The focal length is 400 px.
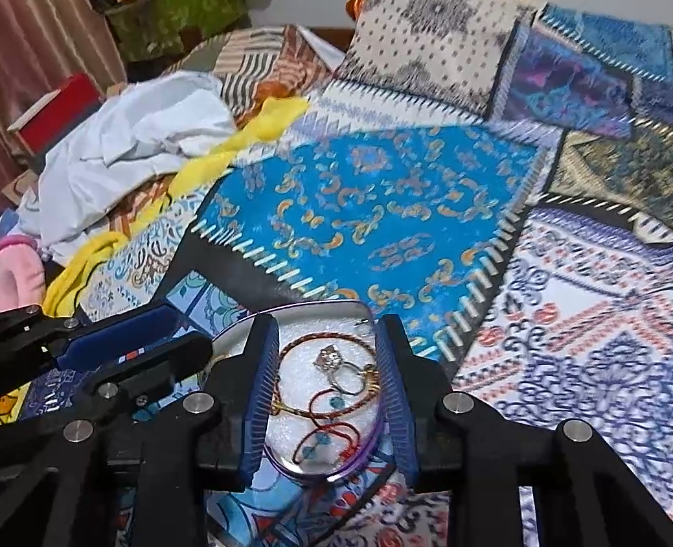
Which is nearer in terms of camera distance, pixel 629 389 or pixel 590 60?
pixel 629 389

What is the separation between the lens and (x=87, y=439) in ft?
0.207

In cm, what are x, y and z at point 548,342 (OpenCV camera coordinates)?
(12.5, 4.4, 21.2)

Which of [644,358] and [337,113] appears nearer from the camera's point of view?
[644,358]

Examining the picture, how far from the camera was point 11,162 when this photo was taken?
1185 millimetres

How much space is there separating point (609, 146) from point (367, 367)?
32.4 centimetres

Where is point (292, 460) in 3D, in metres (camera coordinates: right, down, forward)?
(-0.020, 0.090, 0.176)

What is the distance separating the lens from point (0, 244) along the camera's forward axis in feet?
1.698

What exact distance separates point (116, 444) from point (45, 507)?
0.070 ft

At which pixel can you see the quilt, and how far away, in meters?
(399, 215), 0.287 meters

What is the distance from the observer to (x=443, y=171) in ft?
1.053

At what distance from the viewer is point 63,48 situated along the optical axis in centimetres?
119.1

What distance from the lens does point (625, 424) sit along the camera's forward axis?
0.460 feet

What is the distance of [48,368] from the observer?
0.136 meters

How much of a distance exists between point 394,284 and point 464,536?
213 millimetres

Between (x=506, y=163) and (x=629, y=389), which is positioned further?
(x=506, y=163)

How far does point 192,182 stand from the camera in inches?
16.60

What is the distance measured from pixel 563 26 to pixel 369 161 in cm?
47.2
